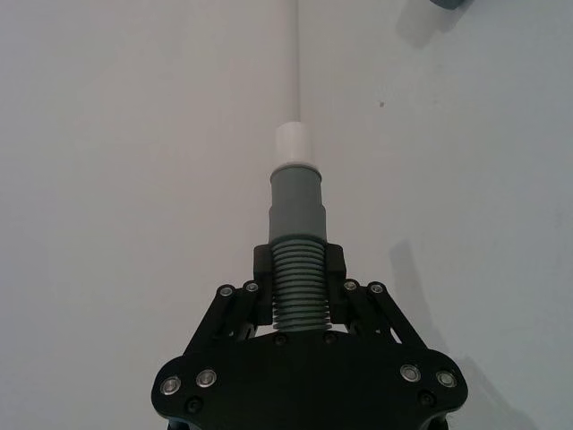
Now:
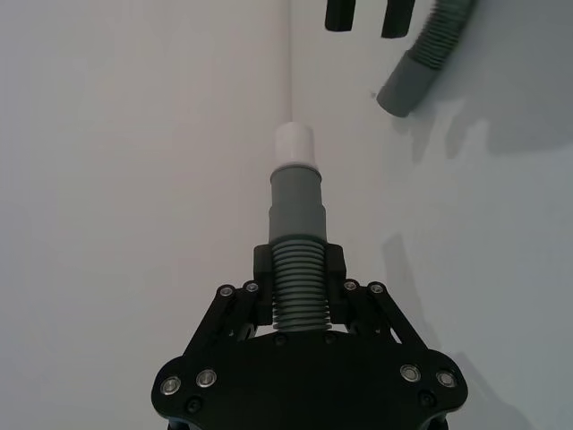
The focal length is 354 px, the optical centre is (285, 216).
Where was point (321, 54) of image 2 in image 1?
[329, 61]
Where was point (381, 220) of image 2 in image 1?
[389, 226]
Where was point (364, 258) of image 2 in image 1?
[371, 263]
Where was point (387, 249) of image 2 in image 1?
[394, 255]
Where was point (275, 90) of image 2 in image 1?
[281, 96]
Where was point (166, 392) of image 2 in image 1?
on the gripper
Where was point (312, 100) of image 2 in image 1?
[320, 107]
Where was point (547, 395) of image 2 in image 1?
[555, 401]
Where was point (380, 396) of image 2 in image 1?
on the gripper
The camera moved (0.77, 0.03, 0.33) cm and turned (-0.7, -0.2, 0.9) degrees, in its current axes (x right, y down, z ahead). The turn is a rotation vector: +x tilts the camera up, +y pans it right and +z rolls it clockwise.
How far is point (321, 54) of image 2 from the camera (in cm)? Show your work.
Same point in image 1: (329, 61)
Lens distortion: small
Corrected for the turn = (329, 61) rotated by (0.7, 0.2, -0.9) degrees = (328, 55)
Parallax in x = 328 - 321 = 7 px, too small to triangulate
Estimated depth: about 37.7 cm
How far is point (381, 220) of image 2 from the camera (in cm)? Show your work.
Same point in image 1: (389, 226)
Lens distortion: small
Corrected for the turn = (389, 226) rotated by (0.7, 0.2, -0.9) degrees = (390, 220)
Parallax in x = 390 - 381 = 9 px, too small to triangulate
Estimated depth: about 26.8 cm
